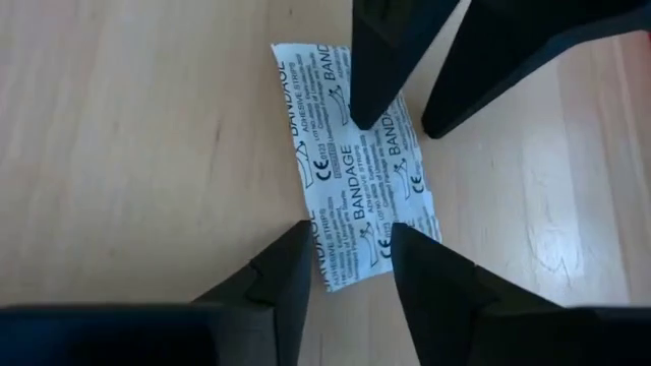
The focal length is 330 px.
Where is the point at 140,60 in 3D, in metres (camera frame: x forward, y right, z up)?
(0.092, -0.051, 0.034)

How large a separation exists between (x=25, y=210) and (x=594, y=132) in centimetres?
27.3

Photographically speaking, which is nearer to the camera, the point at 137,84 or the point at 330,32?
the point at 137,84

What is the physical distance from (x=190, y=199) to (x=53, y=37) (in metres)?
0.05

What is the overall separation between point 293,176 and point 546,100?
0.16 m

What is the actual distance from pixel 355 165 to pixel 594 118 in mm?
188

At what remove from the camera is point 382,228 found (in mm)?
118

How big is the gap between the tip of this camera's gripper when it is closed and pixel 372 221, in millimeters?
11

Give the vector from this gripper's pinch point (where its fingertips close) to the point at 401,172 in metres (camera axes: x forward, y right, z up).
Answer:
(0.017, 0.019, 0.022)

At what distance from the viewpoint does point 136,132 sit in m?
0.09

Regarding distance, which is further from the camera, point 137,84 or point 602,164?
point 602,164

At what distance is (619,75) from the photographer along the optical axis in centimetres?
23.7

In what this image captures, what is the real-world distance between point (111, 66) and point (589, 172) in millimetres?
241

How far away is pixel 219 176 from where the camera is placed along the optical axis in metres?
0.10

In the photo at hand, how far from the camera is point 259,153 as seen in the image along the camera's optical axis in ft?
0.34

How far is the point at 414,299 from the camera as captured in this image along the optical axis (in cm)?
8.6

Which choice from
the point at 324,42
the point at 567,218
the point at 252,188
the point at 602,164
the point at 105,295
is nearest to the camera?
the point at 105,295

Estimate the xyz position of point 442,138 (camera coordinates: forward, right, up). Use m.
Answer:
(0.142, 0.051, 0.018)

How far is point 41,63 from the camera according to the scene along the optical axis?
8.1cm

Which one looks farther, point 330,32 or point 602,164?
point 602,164

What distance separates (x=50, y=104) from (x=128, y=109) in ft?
0.06

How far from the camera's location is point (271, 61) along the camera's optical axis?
0.11m

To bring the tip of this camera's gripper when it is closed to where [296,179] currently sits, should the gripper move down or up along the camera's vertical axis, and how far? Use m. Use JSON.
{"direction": "up", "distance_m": 0.019}

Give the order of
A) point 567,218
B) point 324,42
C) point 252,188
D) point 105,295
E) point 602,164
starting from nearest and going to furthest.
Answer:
point 105,295 → point 252,188 → point 324,42 → point 567,218 → point 602,164

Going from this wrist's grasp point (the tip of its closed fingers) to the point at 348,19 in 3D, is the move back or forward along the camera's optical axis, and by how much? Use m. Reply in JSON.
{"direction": "forward", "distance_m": 0.020}

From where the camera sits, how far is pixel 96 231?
0.08 metres

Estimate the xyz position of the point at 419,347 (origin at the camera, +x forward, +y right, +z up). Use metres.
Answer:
(0.084, 0.024, -0.042)
